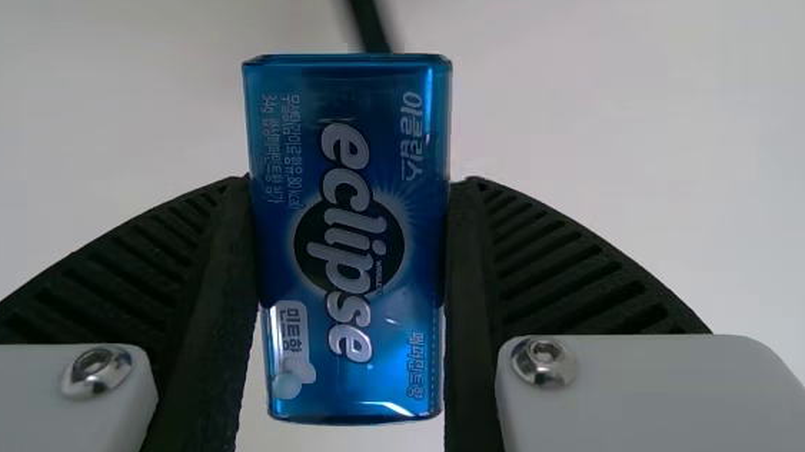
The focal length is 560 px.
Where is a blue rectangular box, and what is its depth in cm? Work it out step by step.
Position in the image: (346, 129)
Edge pixels: (347, 55), (347, 422)
Size in the image = 422 − 55 = 367 px
True size ≈ 7.1 cm
Distance = focal length × true size / size in the image = 560 × 7.1 / 367 = 10.8 cm
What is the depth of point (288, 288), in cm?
10.7
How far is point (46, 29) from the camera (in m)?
0.267
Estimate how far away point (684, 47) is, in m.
0.235
